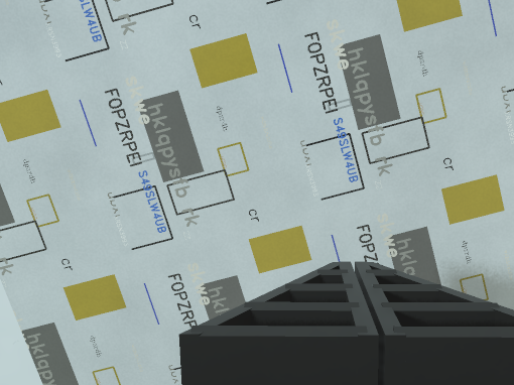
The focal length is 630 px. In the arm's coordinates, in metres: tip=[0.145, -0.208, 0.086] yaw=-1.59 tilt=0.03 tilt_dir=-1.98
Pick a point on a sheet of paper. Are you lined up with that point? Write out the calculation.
Sheet of paper: at (297, 92)
Where the gripper would land: (330, 192)
Error right in the image ≈ -0.010 m
Error up in the image ≈ 0.034 m
Image right, in the arm's axes = (cos(yaw), sin(yaw)) = (cos(-1.59), sin(-1.59)) = (-0.019, -1.000)
Image up, in the arm's axes = (-sin(yaw), cos(yaw)) = (1.000, -0.019)
Move = error right · image right + error up · image up = -0.010 · (-0.019, -1.000) + 0.034 · (1.000, -0.019) = (0.034, 0.009) m
New position = tip + move = (0.145, -0.208) + (0.034, 0.009) = (0.179, -0.199) m
Distance to move = √(0.034² + 0.009²) = 0.035 m
Lined up (within 0.02 m)? 0.035 ≥ 0.02, so no
